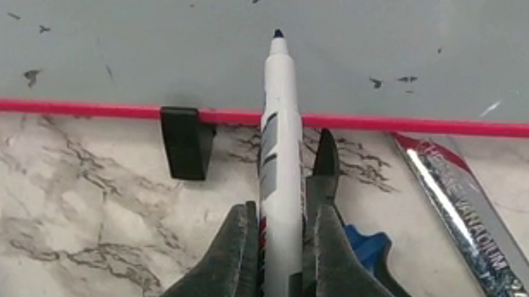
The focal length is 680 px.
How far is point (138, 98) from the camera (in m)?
0.237
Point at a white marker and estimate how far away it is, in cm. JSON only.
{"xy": [273, 112], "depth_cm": 16.3}
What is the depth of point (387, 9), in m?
0.195
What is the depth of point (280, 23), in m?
0.204
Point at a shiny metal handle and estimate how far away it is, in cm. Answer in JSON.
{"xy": [476, 234], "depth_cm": 23.1}
